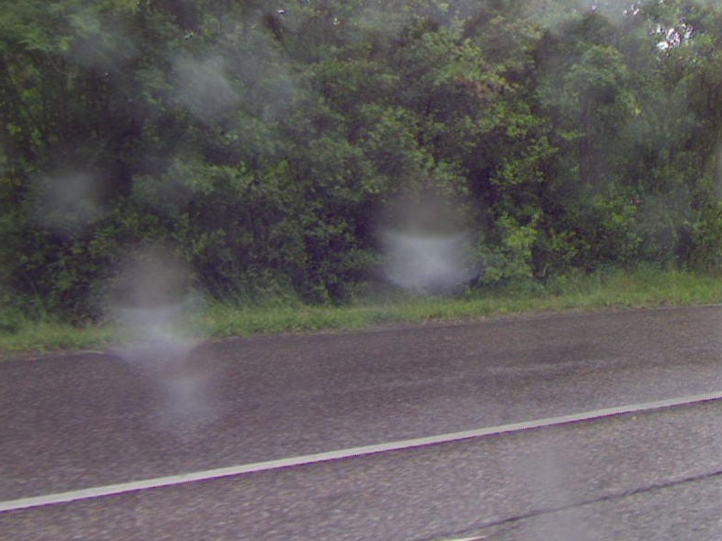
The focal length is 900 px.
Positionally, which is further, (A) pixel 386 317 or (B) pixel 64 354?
(A) pixel 386 317

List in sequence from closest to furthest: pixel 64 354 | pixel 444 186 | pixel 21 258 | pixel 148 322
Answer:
1. pixel 64 354
2. pixel 148 322
3. pixel 21 258
4. pixel 444 186

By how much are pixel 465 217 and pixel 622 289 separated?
3.31 m

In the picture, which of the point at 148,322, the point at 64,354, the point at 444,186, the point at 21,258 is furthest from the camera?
the point at 444,186

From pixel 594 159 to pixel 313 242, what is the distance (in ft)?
18.1

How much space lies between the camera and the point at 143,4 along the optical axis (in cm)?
1105

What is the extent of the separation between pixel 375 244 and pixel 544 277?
312cm

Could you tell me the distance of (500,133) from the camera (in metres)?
15.1

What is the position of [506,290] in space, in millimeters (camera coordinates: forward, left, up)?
(12128, -1930, -243)

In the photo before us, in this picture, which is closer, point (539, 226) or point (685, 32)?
point (685, 32)

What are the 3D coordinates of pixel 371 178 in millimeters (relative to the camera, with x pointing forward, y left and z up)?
(12355, -148, 1226)

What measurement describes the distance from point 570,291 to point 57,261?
23.1ft

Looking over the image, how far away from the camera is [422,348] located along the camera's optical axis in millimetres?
13177

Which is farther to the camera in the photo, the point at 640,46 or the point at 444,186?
the point at 640,46

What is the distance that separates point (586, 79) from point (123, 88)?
6968mm

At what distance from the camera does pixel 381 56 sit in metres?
12.8

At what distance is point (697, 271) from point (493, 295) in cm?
440

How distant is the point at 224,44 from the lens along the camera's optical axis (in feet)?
36.4

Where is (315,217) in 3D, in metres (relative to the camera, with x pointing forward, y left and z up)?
(11.40, 0.59, 0.65)

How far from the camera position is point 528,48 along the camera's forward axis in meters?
14.7

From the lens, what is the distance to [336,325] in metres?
10.2

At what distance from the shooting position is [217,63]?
426 inches

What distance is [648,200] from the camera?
15.4m
